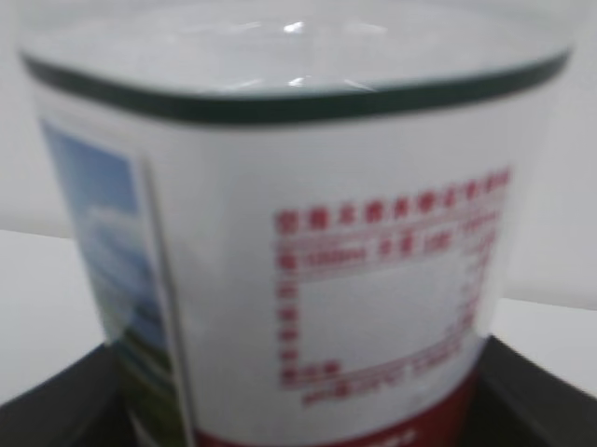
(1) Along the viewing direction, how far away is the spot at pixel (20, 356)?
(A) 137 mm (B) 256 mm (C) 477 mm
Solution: B
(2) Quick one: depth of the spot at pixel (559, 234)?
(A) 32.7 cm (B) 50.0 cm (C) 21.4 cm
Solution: A
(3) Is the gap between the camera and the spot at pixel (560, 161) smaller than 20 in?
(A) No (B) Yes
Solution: B
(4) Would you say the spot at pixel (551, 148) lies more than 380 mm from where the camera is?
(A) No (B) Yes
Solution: A
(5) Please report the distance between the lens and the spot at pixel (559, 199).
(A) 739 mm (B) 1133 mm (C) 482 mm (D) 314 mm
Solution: D
